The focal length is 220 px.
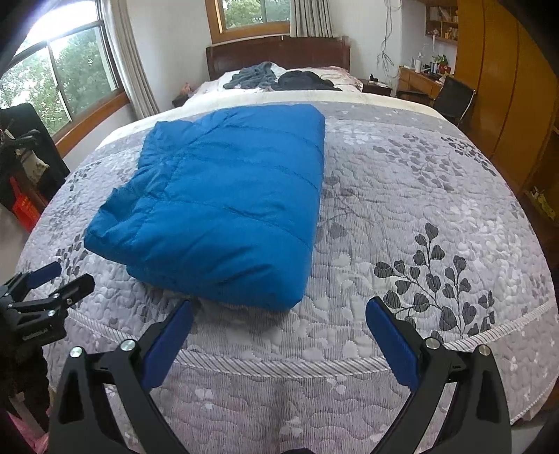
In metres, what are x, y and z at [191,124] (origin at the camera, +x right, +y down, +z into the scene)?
(-0.124, -0.157, 0.248)

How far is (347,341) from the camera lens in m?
0.187

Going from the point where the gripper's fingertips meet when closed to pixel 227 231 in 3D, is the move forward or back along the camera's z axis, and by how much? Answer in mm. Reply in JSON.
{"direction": "forward", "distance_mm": 30}

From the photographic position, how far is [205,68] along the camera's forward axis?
7.163ft

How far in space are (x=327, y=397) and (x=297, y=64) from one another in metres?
3.062

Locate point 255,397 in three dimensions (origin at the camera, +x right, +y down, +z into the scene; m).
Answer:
(-0.025, 0.154, 0.163)

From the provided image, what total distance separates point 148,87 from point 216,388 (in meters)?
2.633

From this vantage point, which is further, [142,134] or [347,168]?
[142,134]

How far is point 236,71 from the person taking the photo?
200.1cm

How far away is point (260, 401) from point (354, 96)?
81.8cm

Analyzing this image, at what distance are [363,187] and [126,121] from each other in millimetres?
2364

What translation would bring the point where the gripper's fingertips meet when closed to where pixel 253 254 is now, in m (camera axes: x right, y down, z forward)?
(-0.022, -0.024, 0.028)

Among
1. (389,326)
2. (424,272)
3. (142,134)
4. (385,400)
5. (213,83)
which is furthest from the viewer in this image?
(213,83)

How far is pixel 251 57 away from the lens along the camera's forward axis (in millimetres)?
2024

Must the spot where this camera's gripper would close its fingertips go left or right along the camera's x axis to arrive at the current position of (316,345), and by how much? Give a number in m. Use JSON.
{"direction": "right", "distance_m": 0.034}

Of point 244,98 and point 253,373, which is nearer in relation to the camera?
point 253,373

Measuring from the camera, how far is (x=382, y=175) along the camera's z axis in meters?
0.324

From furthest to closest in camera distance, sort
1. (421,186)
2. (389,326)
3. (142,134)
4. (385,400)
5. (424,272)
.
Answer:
1. (142,134)
2. (421,186)
3. (424,272)
4. (385,400)
5. (389,326)

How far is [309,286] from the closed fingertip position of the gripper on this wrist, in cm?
10.1

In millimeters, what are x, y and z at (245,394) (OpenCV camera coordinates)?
(-35, 152, 165)

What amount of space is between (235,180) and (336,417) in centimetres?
24.5

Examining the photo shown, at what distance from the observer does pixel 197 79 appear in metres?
2.285

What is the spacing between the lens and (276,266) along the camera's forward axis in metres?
0.159

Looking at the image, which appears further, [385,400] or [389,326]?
[385,400]

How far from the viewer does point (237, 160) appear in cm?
20.4

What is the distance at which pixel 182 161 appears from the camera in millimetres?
200

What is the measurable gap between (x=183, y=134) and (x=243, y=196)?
0.477ft
